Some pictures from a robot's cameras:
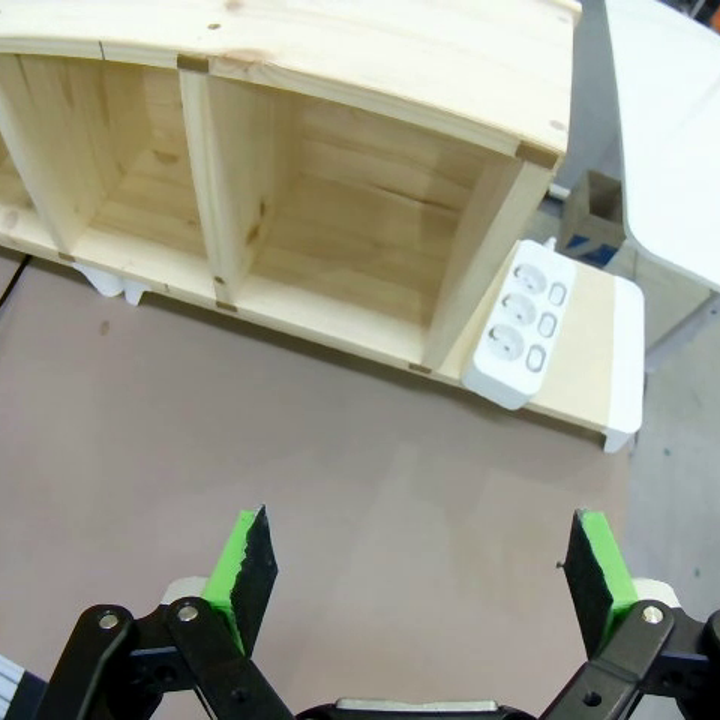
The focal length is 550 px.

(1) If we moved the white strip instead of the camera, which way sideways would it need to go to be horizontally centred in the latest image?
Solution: Left
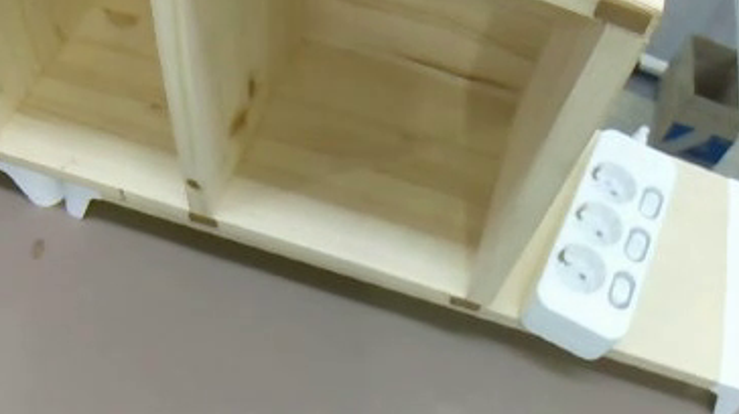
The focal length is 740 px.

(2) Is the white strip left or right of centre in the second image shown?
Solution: Right
